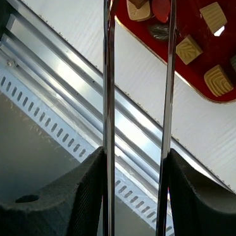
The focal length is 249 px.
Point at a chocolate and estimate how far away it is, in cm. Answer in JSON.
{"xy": [217, 80], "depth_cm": 23.2}
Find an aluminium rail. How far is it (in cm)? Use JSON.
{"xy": [64, 92], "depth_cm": 32.8}
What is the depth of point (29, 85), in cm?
34.2
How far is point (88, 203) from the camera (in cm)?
8.8
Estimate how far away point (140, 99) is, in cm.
29.7
